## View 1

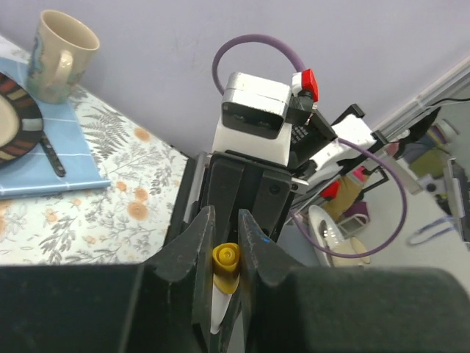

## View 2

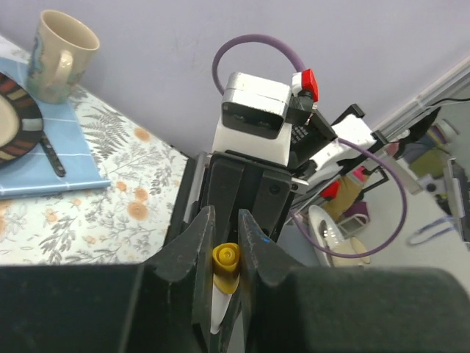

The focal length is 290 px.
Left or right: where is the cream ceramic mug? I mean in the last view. Left.
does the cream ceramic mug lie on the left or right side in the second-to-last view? Left.
